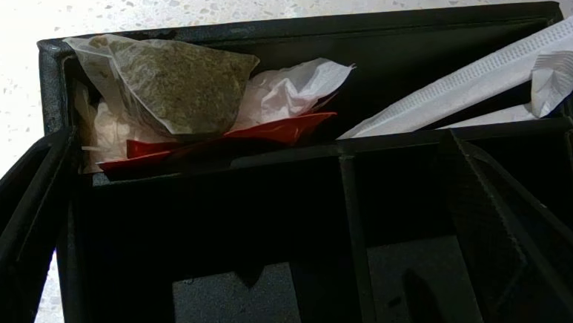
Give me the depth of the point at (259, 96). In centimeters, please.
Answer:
Approximately 14.0 cm.
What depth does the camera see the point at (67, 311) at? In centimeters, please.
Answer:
Roughly 11.2 cm from the viewpoint.
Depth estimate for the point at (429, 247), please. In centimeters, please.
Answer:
21.6 cm.
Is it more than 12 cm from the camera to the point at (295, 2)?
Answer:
Yes.
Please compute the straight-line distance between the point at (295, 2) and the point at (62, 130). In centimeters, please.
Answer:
Best guess: 17.8 cm.
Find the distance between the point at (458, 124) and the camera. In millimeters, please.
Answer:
The depth is 163 mm.
